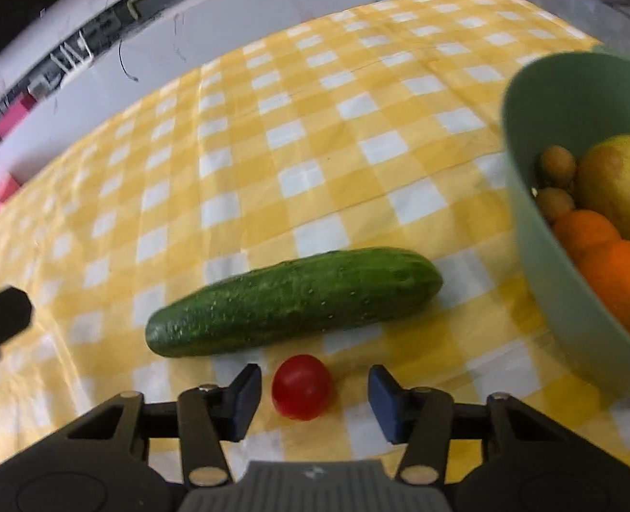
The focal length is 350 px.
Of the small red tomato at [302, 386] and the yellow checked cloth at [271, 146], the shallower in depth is the small red tomato.
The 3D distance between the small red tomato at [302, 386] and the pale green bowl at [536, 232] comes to 11.0 cm.
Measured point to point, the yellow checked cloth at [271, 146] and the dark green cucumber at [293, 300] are 15.7 cm apart.
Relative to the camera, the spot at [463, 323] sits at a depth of 16.1 cm.
